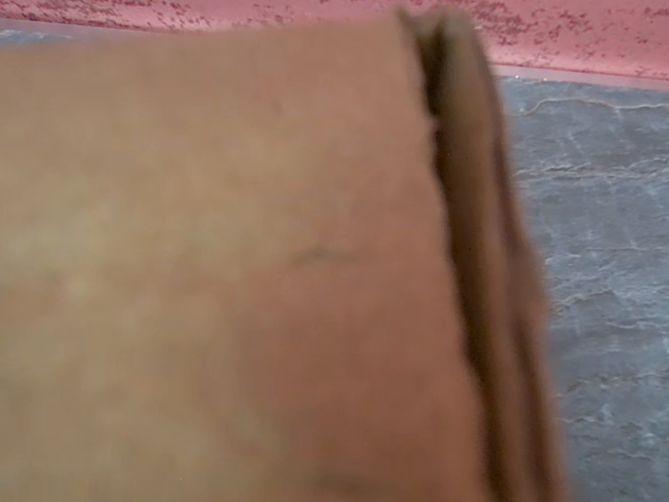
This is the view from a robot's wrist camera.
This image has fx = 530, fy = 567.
measured depth of the point at (666,209) ... 222 millimetres
closest to lens, the point at (213,0) or the point at (659,311) ... The point at (659,311)
estimated depth of the point at (642,477) ... 167 millimetres
camera proximity the point at (604,44) vs the point at (574,176) ... The point at (574,176)
